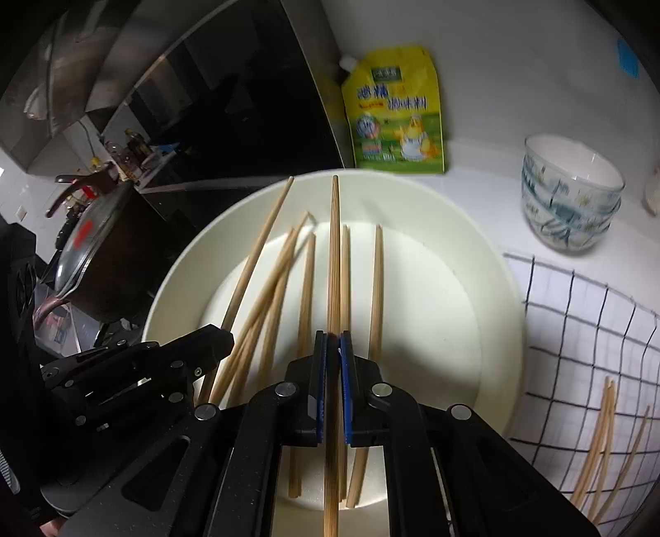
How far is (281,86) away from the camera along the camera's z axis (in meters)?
0.238

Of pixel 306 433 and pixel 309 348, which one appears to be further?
pixel 309 348

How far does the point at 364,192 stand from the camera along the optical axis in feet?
0.728

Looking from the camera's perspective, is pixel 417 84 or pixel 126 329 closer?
pixel 417 84

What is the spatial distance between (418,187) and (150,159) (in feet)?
3.972

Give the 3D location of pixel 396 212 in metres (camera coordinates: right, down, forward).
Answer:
(0.058, -0.062, 0.218)

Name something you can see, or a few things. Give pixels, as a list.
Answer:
- lid (91, 239)
- checked cloth (578, 322)

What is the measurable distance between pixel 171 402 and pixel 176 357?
0.137 feet

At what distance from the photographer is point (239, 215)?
24.3cm

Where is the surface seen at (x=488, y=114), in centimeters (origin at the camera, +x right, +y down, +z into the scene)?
(19.4, -20.7, 21.9)

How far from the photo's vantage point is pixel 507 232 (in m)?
0.230

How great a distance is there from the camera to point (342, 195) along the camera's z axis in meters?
0.234

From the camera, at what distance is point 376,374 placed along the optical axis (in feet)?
0.295

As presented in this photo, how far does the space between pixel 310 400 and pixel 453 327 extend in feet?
0.462

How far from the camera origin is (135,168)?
856 mm

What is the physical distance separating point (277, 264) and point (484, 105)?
0.313 m

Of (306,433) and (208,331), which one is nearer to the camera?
(306,433)

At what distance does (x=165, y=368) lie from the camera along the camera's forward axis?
0.339 feet
